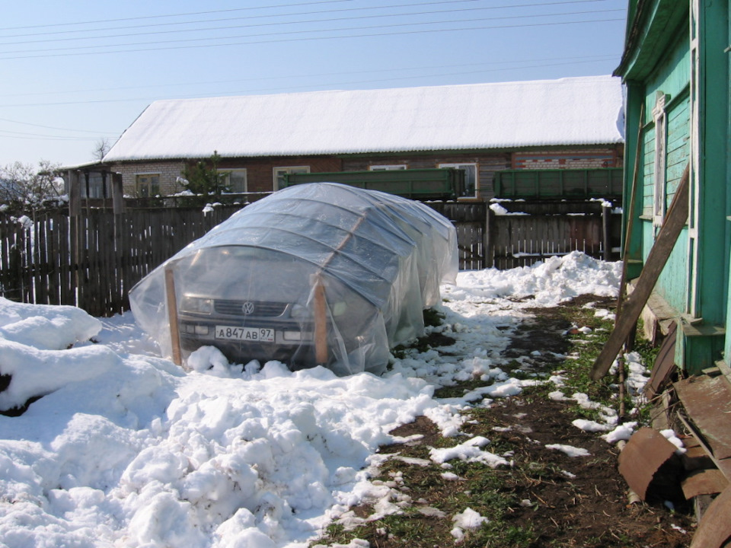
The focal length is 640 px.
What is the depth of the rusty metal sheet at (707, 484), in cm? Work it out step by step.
Endpoints: (681, 489), (727, 480)
Real size ≈ 23.8 cm
Size in pixels = √((727 - 681)² + (489 - 480)²) = 47 px
Depth = focal length · real size / size in pixels = 640 · 23.8 / 47 = 324.1 cm
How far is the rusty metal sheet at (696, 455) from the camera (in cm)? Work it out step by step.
Endpoints: (692, 435), (692, 471)
Real size ≈ 19.2 cm
Size in pixels = 471 - 435 = 36 px
Depth = focal length · real size / size in pixels = 640 · 19.2 / 36 = 341.3 cm
